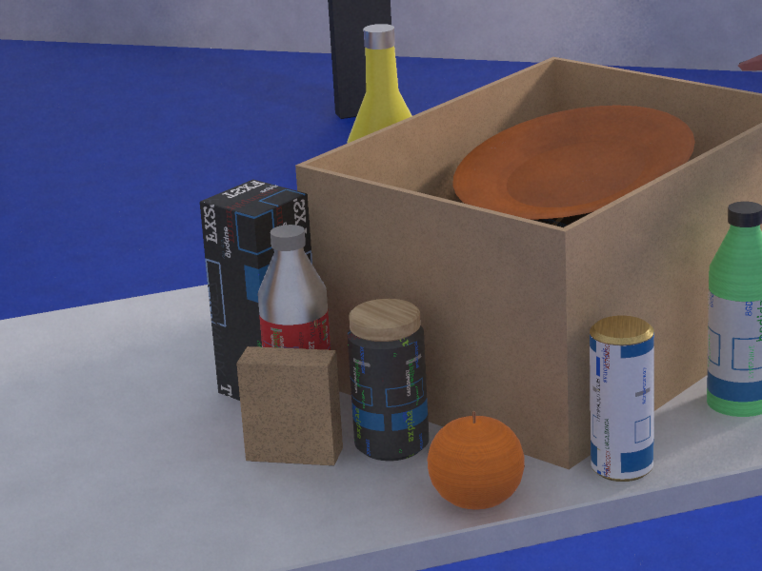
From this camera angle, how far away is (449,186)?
187.7 cm

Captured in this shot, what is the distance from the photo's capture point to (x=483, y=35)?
512.4cm

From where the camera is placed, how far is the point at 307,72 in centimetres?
512.9

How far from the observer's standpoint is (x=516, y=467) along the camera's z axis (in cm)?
152.6

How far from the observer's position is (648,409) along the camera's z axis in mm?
1560

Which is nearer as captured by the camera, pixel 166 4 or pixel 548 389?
pixel 548 389

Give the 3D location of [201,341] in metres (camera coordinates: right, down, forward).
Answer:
(-0.181, 0.056, 1.890)

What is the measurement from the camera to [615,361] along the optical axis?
60.39 inches

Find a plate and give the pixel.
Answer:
[572,161]

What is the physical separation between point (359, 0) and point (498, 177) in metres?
2.877

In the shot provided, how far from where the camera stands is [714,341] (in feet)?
5.465

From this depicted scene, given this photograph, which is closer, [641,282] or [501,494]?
[501,494]

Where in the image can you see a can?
(622, 398)

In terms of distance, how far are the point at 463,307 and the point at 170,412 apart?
1.019ft

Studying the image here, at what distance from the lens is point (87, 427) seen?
1.727 m

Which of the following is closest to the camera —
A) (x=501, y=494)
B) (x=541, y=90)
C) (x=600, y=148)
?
(x=501, y=494)

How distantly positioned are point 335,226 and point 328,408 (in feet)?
0.593

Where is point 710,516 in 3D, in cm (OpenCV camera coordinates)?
(50.1, 35.2, 285.1)

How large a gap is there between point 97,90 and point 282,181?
0.962 m
